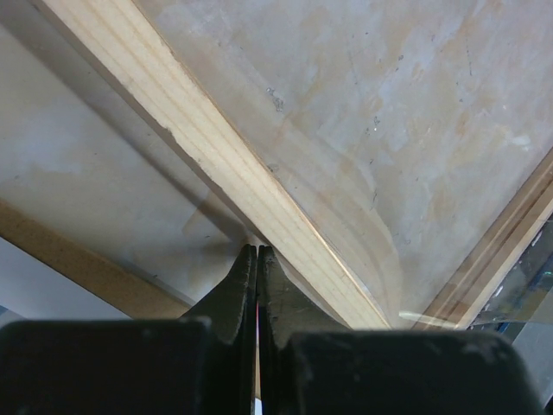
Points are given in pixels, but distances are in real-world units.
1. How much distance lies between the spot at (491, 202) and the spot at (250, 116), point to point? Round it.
9 inches
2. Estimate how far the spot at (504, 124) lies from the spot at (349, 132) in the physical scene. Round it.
5 inches
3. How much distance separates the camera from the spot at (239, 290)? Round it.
4 inches
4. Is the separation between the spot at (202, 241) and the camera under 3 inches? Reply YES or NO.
NO
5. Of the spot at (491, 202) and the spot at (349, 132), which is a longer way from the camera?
the spot at (491, 202)
